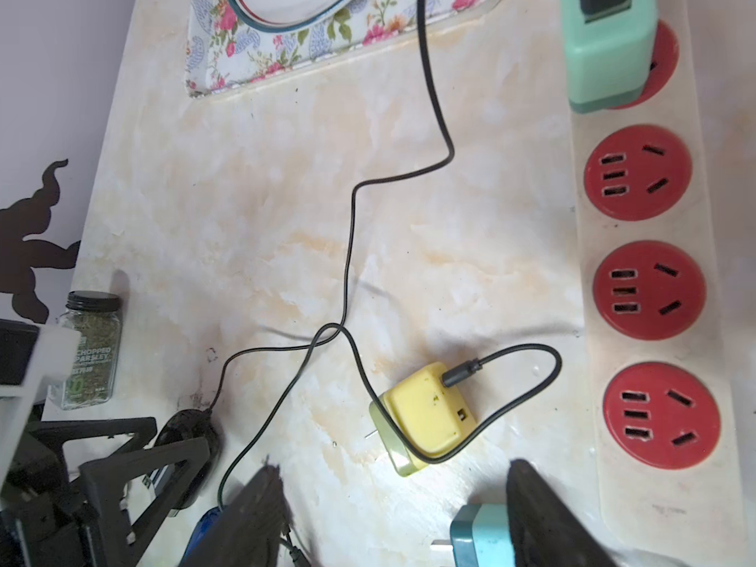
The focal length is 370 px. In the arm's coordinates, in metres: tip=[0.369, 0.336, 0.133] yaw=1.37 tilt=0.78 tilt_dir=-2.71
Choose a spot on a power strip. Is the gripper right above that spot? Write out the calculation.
Power strip: at (703, 232)
Going straight down, the gripper lands at: (499, 413)
Gap right in the picture: about 0.083 m
Gap up in the picture: about 0.073 m
Picture right, in the arm's axes = (cos(yaw), sin(yaw)) = (cos(1.37), sin(1.37)) = (0.199, 0.980)
Picture up, in the arm's axes = (-sin(yaw), cos(yaw)) = (-0.980, 0.199)
Move = gap right * picture right + gap up * picture up = 0.083 * (0.199, 0.980) + 0.073 * (-0.980, 0.199) = (-0.055, 0.096) m
Goal = tip + move = (0.369, 0.336) + (-0.055, 0.096) = (0.314, 0.432) m
Length of the move = sqrt((-0.055)^2 + 0.096^2) = 0.111 m
Lined up (within 0.02 m)? 0.111 >= 0.02, so no
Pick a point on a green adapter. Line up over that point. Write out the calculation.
Green adapter: at (605, 42)
Going straight down, the gripper lands at: (499, 413)
Gap right in the picture: about 0.053 m
Gap up in the picture: about 0.120 m
Picture right, in the arm's axes = (cos(yaw), sin(yaw)) = (cos(1.37), sin(1.37)) = (0.199, 0.980)
Picture up, in the arm's axes = (-sin(yaw), cos(yaw)) = (-0.980, 0.199)
Move = gap right * picture right + gap up * picture up = 0.053 * (0.199, 0.980) + 0.120 * (-0.980, 0.199) = (-0.107, 0.076) m
Goal = tip + move = (0.369, 0.336) + (-0.107, 0.076) = (0.262, 0.412) m
Length of the move = sqrt((-0.107)^2 + 0.076^2) = 0.131 m
Lined up already (within 0.02 m)? 0.131 >= 0.02, so no
